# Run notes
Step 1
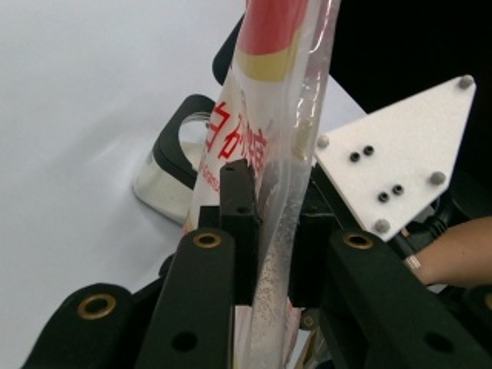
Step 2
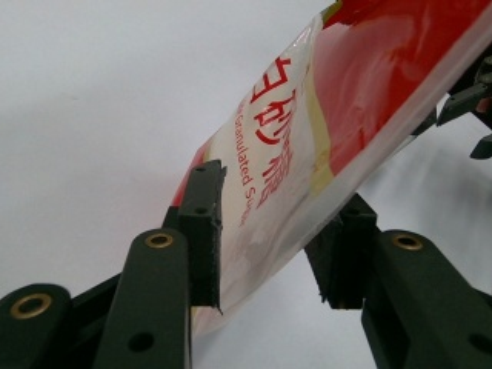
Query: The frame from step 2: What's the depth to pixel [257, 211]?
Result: Around 3.7 inches
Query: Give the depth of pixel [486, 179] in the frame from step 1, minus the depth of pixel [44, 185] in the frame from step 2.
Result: 22.7 inches
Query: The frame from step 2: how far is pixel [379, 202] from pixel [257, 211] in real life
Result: Around 9.9 inches
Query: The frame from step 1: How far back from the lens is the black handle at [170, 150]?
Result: Around 9.1 inches
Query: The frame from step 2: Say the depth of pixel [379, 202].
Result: Around 12.4 inches
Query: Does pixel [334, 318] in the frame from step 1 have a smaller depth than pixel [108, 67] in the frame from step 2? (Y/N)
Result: Y
